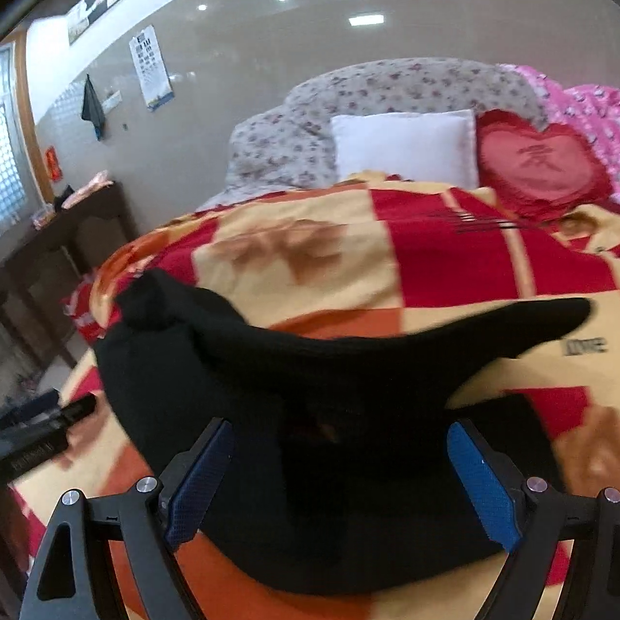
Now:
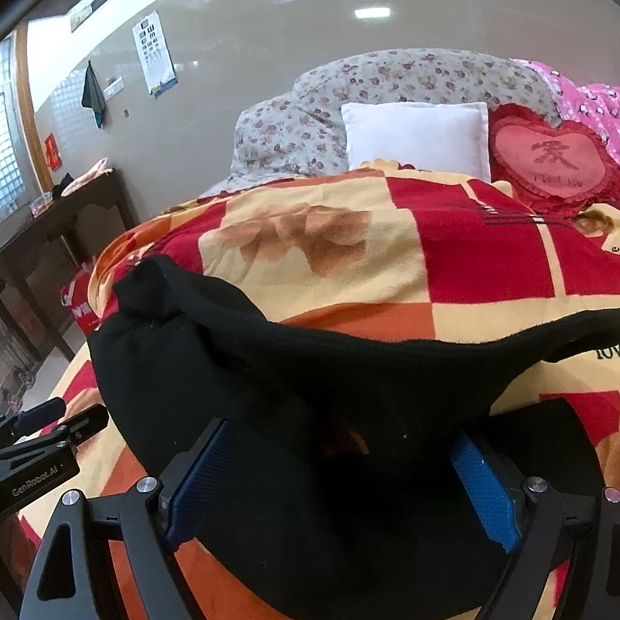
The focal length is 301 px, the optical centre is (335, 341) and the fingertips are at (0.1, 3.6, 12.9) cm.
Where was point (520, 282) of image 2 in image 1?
[490, 285]
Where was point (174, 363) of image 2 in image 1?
[170, 368]
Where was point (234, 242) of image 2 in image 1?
[225, 255]
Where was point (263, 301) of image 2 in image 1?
[250, 309]
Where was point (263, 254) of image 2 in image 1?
[251, 267]
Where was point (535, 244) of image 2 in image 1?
[504, 247]
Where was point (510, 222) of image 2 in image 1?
[479, 228]
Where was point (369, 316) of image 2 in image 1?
[346, 321]
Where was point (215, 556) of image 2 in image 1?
[214, 543]
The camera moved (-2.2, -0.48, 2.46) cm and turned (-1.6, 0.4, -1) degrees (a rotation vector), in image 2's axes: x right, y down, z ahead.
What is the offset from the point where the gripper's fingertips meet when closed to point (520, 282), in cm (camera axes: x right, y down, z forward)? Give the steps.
Same point in image 1: (490, 285)
Lens distortion: too large to triangulate
Estimated depth ≈ 23.2 cm
Right of the camera ≈ 16.9 cm
Down from the camera ≈ -5.4 cm
From the fingertips = (right, down, depth) − fingertips = (16.9, -5.4, 23.2) − (0.1, 3.6, 12.9) = (16.8, -9.0, 10.3) cm
Between the fingers? no
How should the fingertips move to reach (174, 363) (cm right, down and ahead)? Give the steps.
Same point in image 1: (170, 368)
Lens distortion: too large to triangulate
Estimated depth ≈ 24.3 cm
Right of the camera ≈ -14.5 cm
Down from the camera ≈ 2.0 cm
From the fingertips = (right, down, depth) − fingertips = (-14.5, 2.0, 24.3) − (0.1, 3.6, 12.9) = (-14.6, -1.6, 11.4) cm
Between the fingers? no
